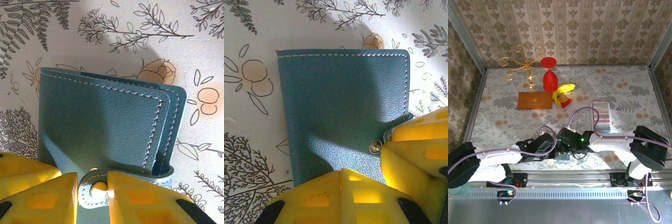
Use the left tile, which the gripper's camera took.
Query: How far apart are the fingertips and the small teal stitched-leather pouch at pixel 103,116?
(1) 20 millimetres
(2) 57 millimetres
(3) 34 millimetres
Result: (3) 34 millimetres
